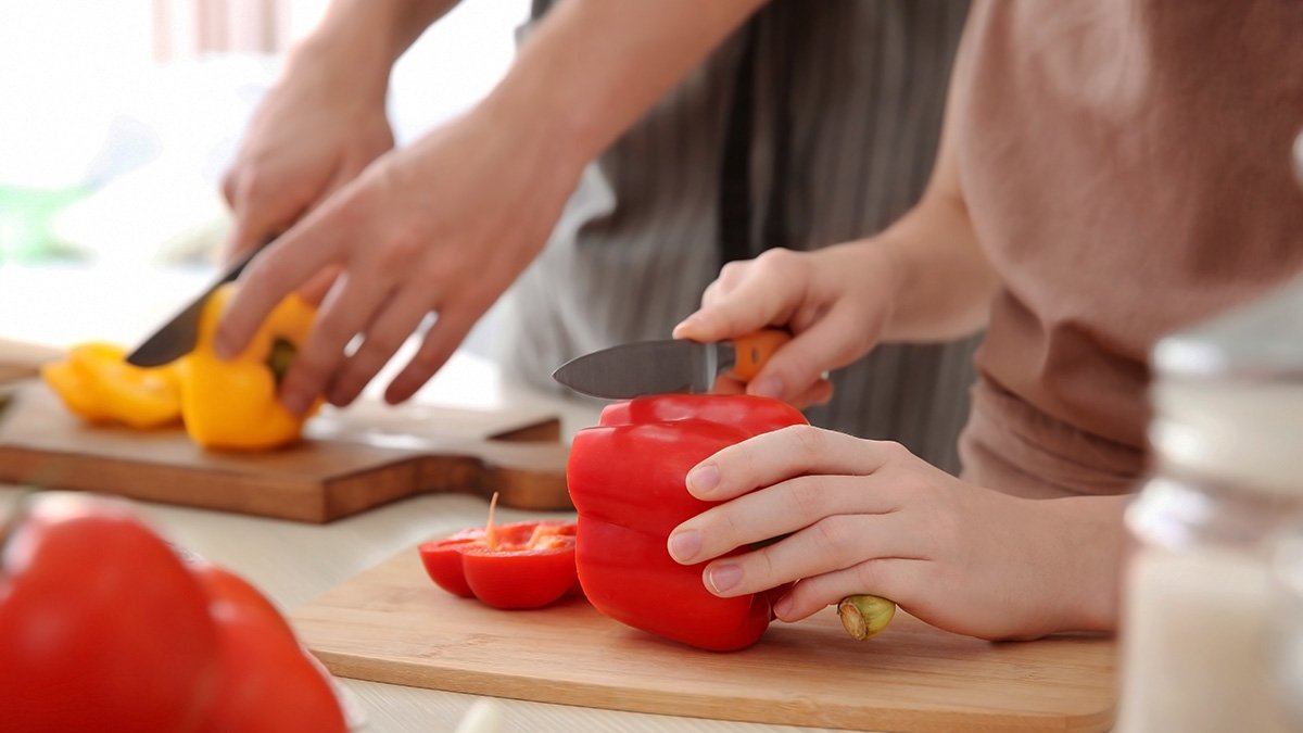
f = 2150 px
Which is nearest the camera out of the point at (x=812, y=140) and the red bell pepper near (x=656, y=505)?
red bell pepper near (x=656, y=505)
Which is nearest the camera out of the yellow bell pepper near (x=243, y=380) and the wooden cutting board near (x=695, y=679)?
wooden cutting board
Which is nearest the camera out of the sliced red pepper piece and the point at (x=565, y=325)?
sliced red pepper piece
